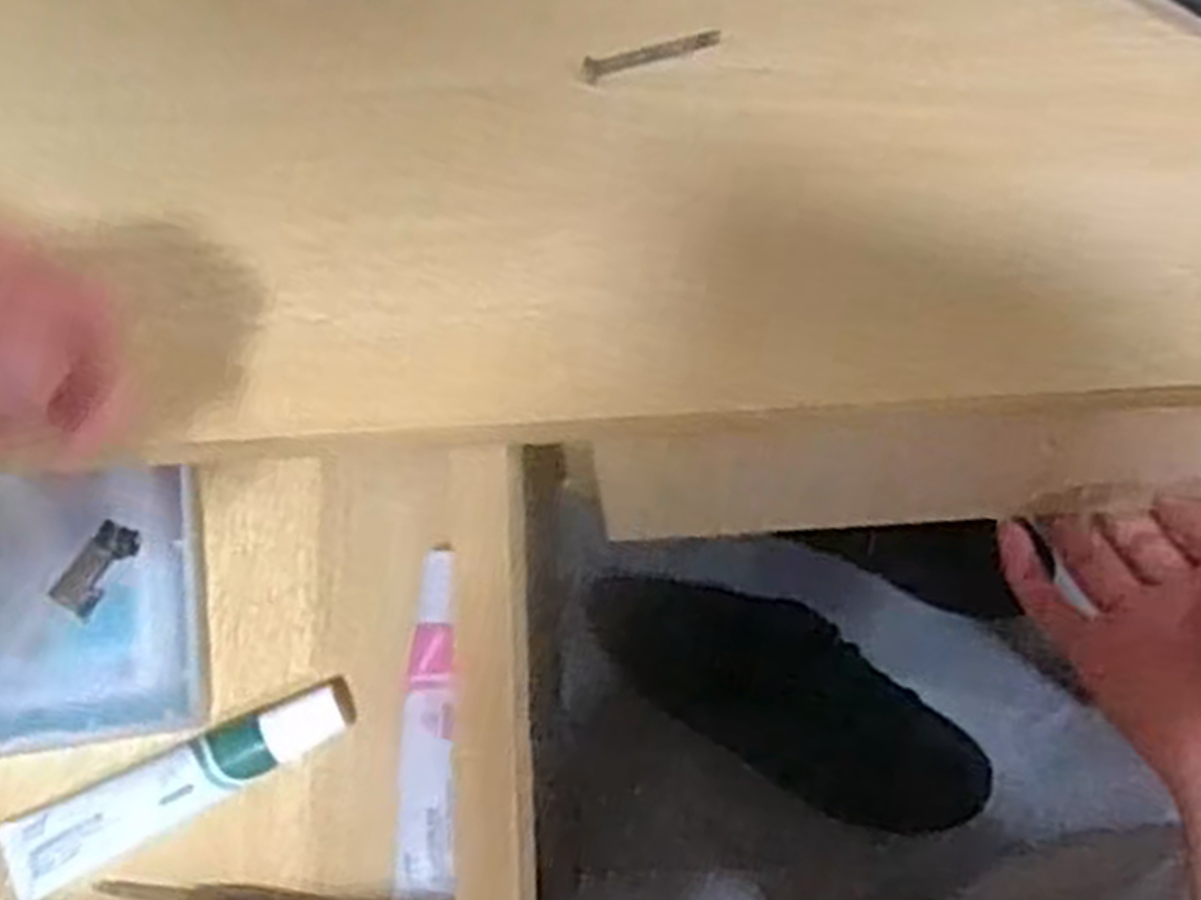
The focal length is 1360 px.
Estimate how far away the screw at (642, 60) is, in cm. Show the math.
Edges: (579, 74), (721, 42)
Physical size ~ 4.1 cm
Size in the image = sqrt((721 - 579)**2 + (74 - 42)**2) = 146 px
Depth = focal length * physical size / size in the image = 1360 * 4.1 / 146 = 38.2 cm
